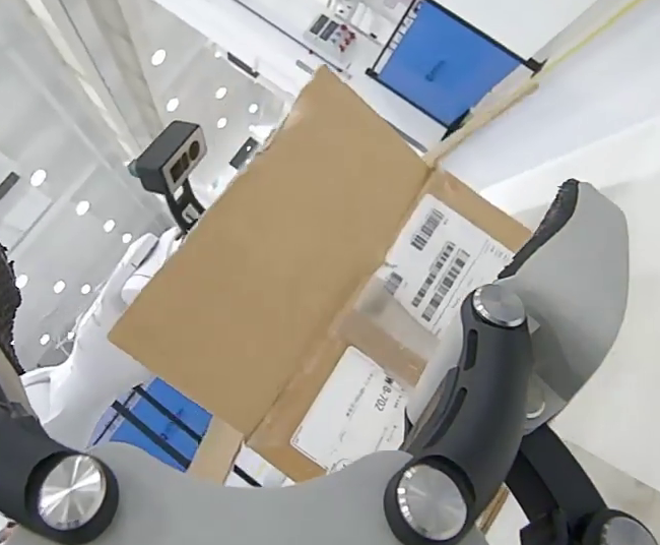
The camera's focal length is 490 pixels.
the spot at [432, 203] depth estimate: 351 mm
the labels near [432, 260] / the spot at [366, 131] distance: 100 mm
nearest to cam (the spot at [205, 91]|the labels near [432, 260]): the labels near [432, 260]
